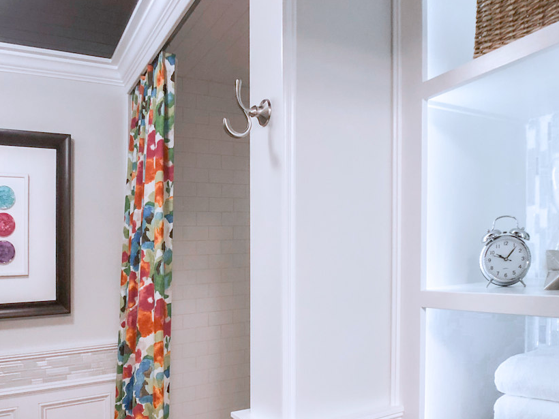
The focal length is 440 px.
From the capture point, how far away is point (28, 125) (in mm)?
2085

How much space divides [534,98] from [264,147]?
559mm

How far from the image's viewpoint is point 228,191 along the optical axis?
252 cm

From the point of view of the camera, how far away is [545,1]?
0.80 metres

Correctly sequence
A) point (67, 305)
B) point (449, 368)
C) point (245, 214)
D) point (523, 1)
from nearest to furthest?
point (523, 1) → point (449, 368) → point (67, 305) → point (245, 214)

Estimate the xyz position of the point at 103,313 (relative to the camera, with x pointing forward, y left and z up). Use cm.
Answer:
(218, 91, -54)

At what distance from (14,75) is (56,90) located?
187 millimetres

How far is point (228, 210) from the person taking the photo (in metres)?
2.52

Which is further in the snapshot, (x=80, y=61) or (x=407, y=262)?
(x=80, y=61)

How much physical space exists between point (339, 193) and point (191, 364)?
1.77 m

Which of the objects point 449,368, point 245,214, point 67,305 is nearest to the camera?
point 449,368

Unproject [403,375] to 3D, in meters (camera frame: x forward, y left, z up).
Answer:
(0.98, -0.28, -0.38)

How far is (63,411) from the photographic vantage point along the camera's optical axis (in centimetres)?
201

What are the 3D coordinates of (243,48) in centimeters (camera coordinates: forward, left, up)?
(198, 16, 70)

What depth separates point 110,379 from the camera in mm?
2137

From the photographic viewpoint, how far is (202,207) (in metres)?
2.44

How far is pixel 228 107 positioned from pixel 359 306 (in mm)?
1812

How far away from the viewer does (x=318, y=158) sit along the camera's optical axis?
36.1 inches

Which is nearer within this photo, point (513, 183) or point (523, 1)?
point (523, 1)

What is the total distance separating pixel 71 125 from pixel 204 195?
757 mm

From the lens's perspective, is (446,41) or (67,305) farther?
(67,305)

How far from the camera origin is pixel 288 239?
0.87m

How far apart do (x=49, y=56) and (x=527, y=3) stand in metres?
2.05
